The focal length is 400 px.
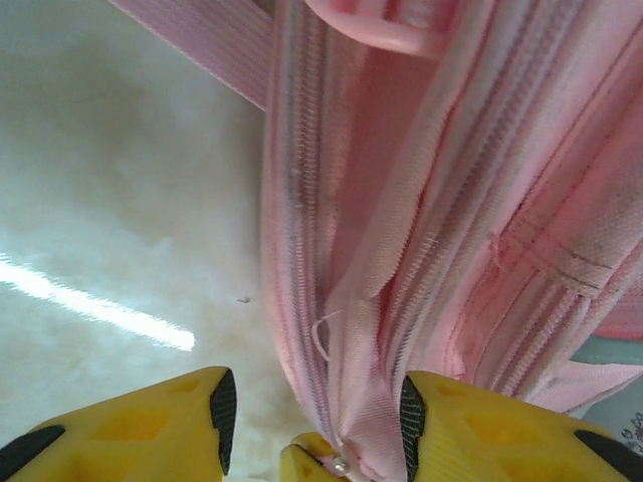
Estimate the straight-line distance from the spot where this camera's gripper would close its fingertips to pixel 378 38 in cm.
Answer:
8.9

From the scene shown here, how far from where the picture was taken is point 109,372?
0.500ft

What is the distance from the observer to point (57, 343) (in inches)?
5.42

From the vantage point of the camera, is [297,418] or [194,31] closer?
[194,31]

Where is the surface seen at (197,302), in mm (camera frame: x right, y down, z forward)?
(-48, 24, 160)

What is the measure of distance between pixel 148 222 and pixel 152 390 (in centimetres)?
7.4

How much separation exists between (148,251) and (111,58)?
0.206 feet

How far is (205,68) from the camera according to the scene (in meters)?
0.124

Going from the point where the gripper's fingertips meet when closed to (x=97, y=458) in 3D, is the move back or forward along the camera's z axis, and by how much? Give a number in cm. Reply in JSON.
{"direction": "back", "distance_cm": 3.4}

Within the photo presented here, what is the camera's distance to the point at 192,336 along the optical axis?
0.545 feet

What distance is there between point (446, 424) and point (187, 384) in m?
0.051

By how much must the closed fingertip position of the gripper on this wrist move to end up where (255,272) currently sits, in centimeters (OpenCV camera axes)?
(-2.6, -2.2, 7.6)

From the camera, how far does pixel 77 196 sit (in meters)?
0.122

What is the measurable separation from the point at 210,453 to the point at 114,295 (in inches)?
3.39

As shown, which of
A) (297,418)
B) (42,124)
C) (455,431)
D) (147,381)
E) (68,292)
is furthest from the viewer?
(297,418)

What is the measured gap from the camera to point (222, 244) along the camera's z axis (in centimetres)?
15.6

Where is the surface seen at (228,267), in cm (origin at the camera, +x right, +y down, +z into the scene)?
(-3.5, 0.9, 16.1)

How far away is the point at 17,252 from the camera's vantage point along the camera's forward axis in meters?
0.120

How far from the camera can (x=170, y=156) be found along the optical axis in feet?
0.432

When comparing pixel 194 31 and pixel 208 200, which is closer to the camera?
pixel 194 31

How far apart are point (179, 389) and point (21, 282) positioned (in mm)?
81

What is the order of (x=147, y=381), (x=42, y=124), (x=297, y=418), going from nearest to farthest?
(x=42, y=124)
(x=147, y=381)
(x=297, y=418)

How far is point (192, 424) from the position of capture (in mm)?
67

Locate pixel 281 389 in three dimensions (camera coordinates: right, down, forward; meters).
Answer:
(-0.018, 0.077, 0.210)

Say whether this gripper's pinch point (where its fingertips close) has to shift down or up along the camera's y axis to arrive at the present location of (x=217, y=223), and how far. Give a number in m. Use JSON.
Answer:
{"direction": "up", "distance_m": 0.042}

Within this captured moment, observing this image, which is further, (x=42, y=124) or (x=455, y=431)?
(x=42, y=124)

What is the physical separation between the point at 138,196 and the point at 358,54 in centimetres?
8.3
